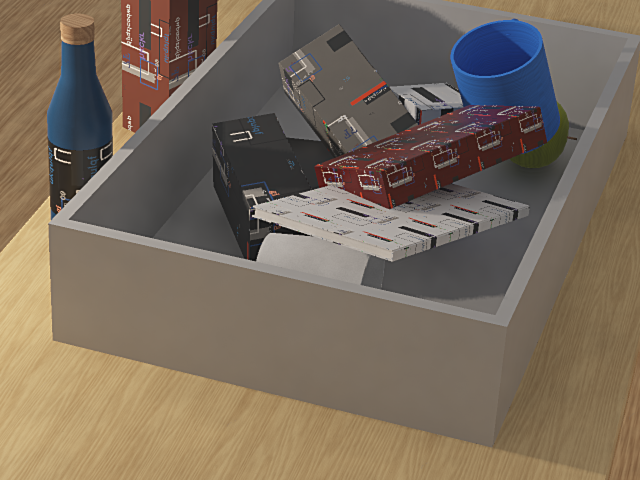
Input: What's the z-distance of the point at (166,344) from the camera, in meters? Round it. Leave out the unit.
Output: 1.5
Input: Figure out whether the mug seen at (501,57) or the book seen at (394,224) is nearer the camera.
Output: book
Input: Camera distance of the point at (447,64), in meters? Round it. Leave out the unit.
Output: 2.0
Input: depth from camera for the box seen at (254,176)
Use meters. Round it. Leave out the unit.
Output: 1.7
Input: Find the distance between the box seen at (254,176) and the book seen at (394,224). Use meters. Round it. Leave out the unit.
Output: 0.2
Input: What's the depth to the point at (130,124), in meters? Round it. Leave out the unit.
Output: 1.9
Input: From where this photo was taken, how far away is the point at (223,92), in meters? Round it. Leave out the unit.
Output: 1.8
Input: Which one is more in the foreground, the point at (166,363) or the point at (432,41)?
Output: point at (166,363)
